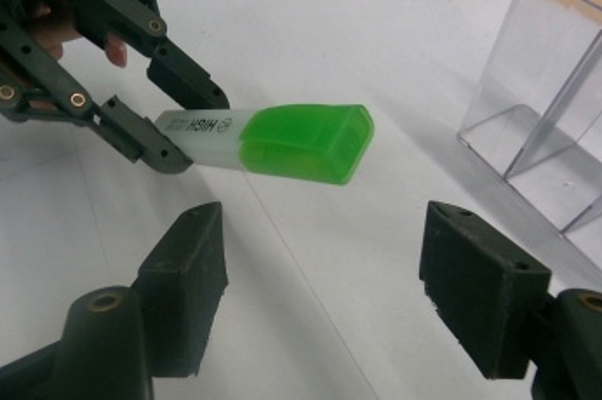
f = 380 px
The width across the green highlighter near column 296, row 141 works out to 21 mm.
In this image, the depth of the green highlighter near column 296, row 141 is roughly 113 mm.
